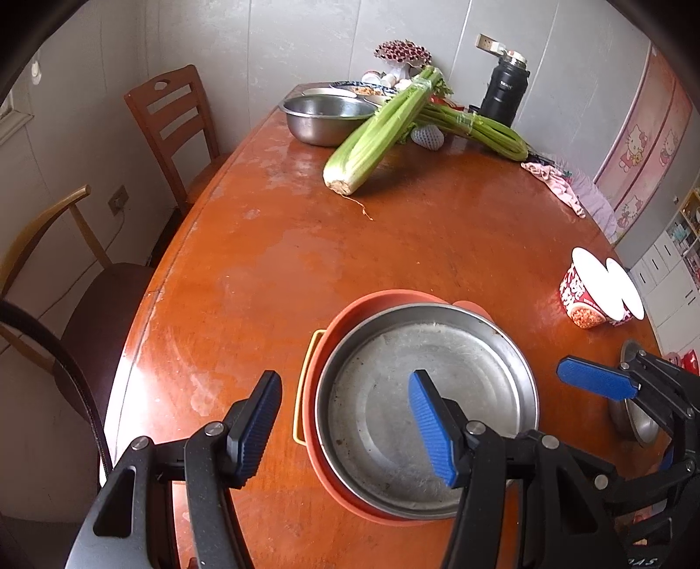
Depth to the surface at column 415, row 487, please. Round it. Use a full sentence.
The camera sees the surface at column 415, row 487 at a depth of 0.12 metres.
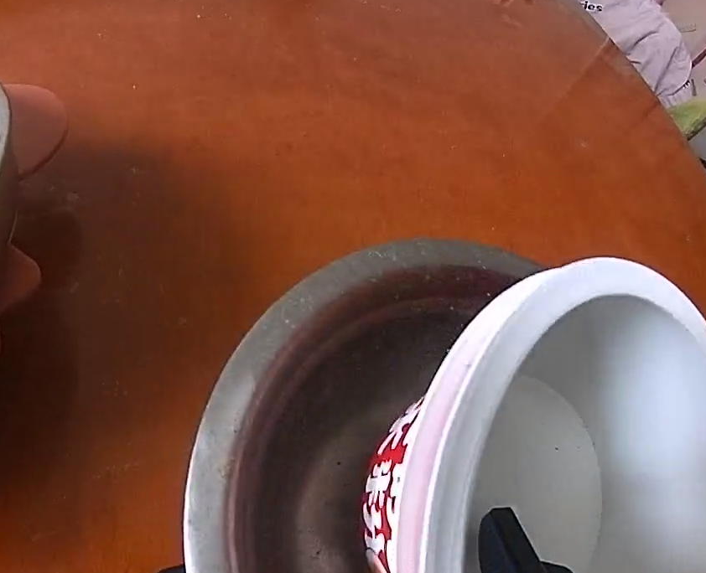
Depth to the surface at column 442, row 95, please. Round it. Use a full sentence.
The camera sees the surface at column 442, row 95 at a depth of 0.26 metres.
